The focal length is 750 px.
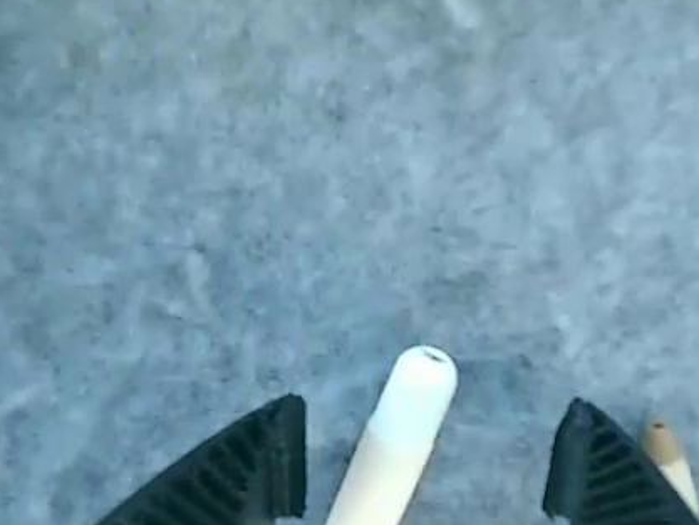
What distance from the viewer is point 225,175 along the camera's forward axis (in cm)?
12.9

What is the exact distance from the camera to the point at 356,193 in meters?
0.126

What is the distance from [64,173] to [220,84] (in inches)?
1.30

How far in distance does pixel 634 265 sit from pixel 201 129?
7.5 cm

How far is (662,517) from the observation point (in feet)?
0.312

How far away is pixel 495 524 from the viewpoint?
138 millimetres

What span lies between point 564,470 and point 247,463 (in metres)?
0.047

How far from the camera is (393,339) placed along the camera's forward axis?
131 mm

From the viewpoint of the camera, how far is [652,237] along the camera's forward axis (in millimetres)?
120

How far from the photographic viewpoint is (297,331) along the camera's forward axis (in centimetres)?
13.4

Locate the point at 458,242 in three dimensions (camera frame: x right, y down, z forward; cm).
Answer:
(1.8, -0.3, 12.5)

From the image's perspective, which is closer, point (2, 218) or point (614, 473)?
point (614, 473)

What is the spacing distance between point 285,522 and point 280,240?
0.179 feet

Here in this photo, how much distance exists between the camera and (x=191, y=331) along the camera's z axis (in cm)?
13.8

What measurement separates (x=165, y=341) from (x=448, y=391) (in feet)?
0.173

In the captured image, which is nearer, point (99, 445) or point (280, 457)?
point (280, 457)

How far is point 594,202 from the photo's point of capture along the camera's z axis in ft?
0.395

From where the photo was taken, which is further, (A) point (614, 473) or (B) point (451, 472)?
(B) point (451, 472)

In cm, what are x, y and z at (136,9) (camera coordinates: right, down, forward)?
(-3.5, -4.1, 12.5)

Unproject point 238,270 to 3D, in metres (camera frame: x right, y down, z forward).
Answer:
(-0.019, 0.001, 0.133)

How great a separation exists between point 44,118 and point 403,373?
0.248ft
